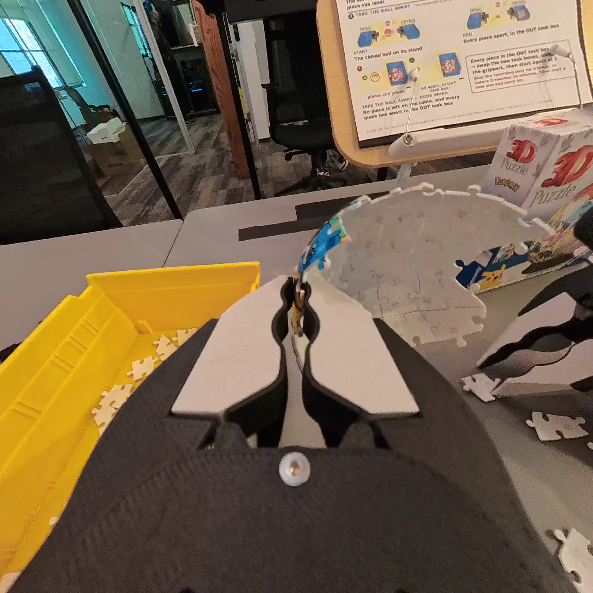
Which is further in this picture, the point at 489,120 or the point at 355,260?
the point at 489,120

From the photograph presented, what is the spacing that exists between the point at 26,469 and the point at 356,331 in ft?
1.053

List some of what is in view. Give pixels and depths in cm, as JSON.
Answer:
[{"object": "yellow bin", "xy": [106, 321], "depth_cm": 31.1}, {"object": "instruction sheet", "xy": [465, 57], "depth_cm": 29.9}, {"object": "bench", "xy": [205, 237], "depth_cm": 53.5}]

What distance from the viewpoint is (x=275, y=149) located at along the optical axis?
3230 mm

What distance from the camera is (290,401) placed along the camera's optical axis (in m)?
0.267

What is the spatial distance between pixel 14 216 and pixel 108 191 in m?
2.513

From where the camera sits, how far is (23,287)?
19.13 inches

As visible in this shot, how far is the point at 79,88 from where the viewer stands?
4.201 m

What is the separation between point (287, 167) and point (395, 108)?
2707 millimetres

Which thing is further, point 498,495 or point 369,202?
point 369,202

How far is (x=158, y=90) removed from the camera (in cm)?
493.6

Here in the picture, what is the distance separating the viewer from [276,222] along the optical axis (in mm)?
545

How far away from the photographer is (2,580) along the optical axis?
19.4 cm

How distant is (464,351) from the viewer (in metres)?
0.286

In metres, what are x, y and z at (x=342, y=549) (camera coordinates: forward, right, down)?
(0.040, 0.007, 0.040)

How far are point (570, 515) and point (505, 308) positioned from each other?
21.0 cm

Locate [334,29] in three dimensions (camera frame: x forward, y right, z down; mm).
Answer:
(300, 46, -322)

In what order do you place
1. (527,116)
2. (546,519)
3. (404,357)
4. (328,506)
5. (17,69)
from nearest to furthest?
1. (328,506)
2. (404,357)
3. (546,519)
4. (527,116)
5. (17,69)
